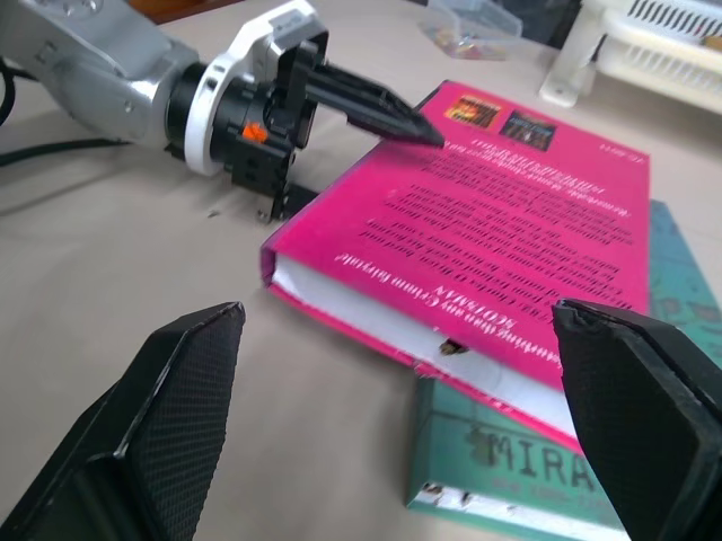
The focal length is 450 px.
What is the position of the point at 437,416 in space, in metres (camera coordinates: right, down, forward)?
(0.033, 0.058, 0.176)

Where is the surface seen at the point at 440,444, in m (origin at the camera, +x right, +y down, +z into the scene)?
(0.033, 0.066, 0.169)

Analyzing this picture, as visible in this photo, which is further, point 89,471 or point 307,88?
point 307,88

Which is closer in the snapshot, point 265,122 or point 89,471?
point 89,471

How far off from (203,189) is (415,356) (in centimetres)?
17.8

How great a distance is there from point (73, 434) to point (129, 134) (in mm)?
219

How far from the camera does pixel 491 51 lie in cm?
57.5

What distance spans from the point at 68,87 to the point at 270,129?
0.333 ft

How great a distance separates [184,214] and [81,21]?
105 mm

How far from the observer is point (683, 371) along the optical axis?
2.54 inches

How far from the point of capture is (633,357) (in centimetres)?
7.0

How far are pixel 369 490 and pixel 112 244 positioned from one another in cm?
18.2

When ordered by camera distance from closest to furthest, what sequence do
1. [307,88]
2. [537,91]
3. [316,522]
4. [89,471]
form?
[89,471] → [316,522] → [307,88] → [537,91]

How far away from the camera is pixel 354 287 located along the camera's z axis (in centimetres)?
18.1

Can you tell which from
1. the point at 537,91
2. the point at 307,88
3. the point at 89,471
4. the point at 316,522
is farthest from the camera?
the point at 537,91

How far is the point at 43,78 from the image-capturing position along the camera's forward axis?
22.5 cm

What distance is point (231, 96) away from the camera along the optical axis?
9.24 inches

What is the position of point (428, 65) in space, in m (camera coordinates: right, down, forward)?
(0.088, -0.238, 0.520)

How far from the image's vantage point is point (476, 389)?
182mm

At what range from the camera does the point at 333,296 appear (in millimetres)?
192

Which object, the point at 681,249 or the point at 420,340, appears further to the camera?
the point at 681,249

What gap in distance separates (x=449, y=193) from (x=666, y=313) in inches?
5.19

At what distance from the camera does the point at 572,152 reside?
289mm
